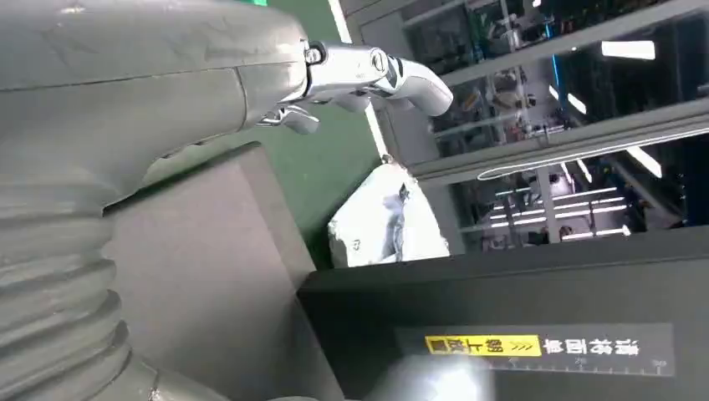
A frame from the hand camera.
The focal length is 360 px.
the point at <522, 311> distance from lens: 25.2 cm
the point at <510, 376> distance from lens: 27.6 cm
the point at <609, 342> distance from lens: 23.7 cm
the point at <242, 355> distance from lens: 26.1 cm
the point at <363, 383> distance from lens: 34.2 cm
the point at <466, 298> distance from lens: 26.6 cm
